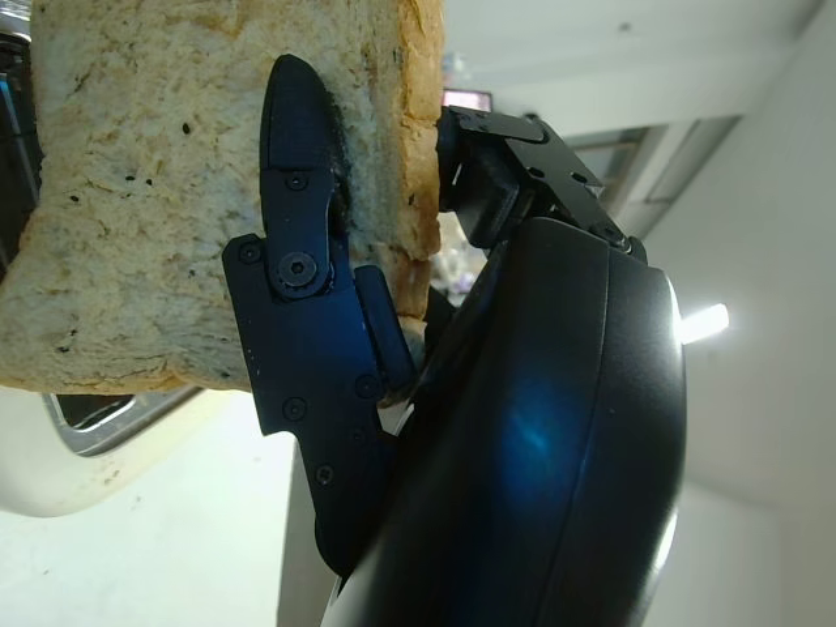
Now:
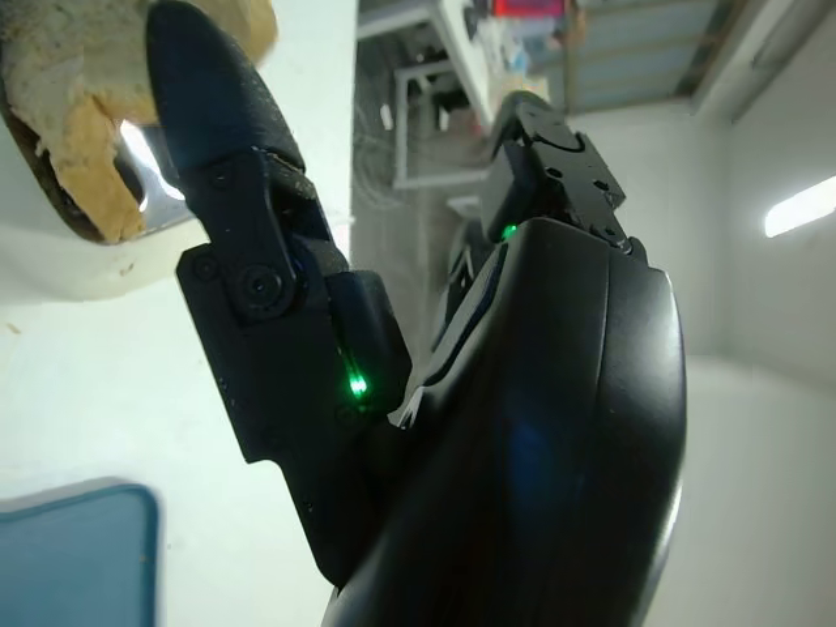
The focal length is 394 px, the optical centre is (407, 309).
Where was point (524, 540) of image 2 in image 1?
on the gripper
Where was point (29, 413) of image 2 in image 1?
out of view
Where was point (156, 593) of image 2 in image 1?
out of view
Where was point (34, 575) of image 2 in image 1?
out of view
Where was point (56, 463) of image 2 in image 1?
out of view
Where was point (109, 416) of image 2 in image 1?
[29, 584]
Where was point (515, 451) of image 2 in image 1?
on the gripper
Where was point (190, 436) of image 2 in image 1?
[114, 602]
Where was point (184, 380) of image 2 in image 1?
[116, 533]
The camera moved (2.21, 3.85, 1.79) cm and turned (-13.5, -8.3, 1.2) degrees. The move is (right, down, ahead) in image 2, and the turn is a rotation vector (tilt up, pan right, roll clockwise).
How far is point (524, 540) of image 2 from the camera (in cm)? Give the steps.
In image 1: it moves with the camera, so can't triangulate
Depth ≈ 5.4 cm
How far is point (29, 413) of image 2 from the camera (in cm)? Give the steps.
In image 1: out of view, so can't triangulate
Depth ≈ 25.0 cm
